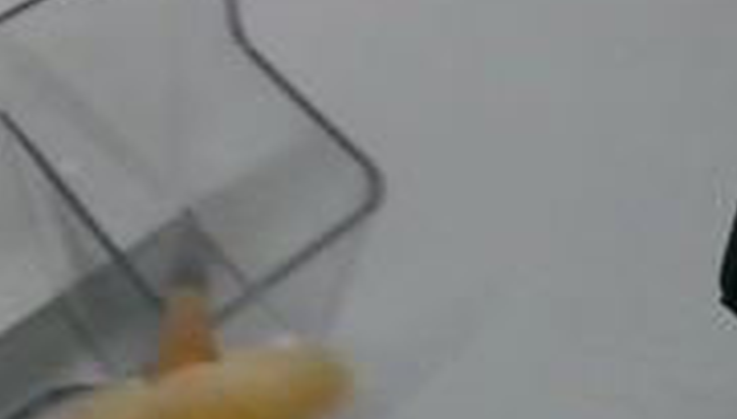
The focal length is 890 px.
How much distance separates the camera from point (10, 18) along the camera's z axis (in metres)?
0.140

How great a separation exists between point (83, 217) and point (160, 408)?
74 mm

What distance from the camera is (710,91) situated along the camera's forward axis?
292 millimetres

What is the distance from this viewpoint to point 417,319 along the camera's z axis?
237 millimetres

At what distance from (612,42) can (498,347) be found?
0.118 metres

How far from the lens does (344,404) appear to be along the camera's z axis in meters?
0.222

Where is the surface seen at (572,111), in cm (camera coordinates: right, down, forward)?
(6.1, -3.0, 28.0)

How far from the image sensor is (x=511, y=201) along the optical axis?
26.0 cm

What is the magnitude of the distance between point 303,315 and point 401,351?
0.065 meters

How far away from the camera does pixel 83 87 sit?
168 millimetres

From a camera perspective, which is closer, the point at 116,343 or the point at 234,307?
the point at 234,307

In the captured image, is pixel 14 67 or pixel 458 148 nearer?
pixel 14 67

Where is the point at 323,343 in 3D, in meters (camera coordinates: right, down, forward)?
(-0.012, 0.034, 0.226)

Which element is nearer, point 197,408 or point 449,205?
point 197,408

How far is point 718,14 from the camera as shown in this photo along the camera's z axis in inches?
12.22

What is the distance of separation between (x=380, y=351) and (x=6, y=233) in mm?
99

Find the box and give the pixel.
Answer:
(111,303)

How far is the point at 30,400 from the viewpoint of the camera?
207 millimetres
